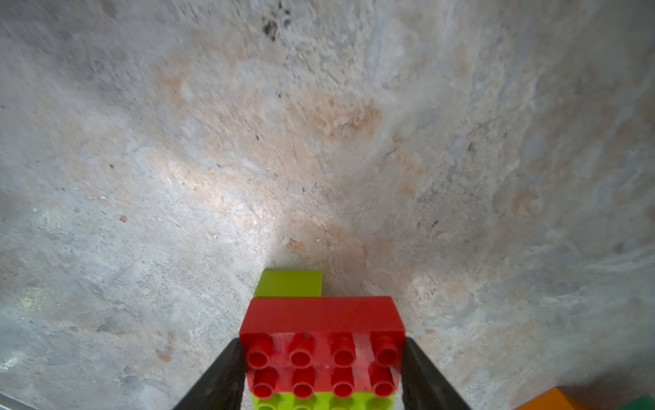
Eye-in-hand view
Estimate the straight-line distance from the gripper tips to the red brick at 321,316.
1.6 centimetres
